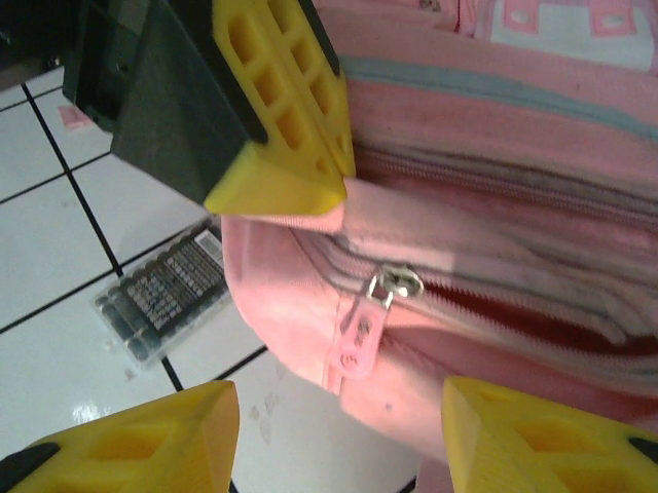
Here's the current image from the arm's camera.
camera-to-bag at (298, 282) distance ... 14.8 centimetres
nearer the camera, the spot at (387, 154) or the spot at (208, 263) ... the spot at (387, 154)
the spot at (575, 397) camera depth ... 13.4 centimetres
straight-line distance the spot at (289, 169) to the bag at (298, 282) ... 5.5 centimetres
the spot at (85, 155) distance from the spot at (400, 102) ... 25.4 centimetres
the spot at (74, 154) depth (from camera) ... 30.5 centimetres
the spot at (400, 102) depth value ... 16.9 centimetres
